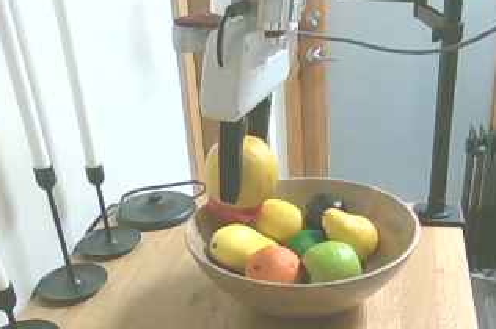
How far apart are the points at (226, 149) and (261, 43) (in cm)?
10.7
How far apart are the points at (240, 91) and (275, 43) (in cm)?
11.9
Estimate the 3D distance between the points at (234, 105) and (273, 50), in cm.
12.6
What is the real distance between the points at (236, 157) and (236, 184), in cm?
3.1
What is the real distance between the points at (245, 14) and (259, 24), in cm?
1.7
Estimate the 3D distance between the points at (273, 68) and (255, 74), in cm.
6.8
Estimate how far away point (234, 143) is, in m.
0.61
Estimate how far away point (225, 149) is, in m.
0.62
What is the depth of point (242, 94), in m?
0.55
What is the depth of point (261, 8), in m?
0.56
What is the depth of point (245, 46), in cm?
53.3
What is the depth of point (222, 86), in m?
0.54
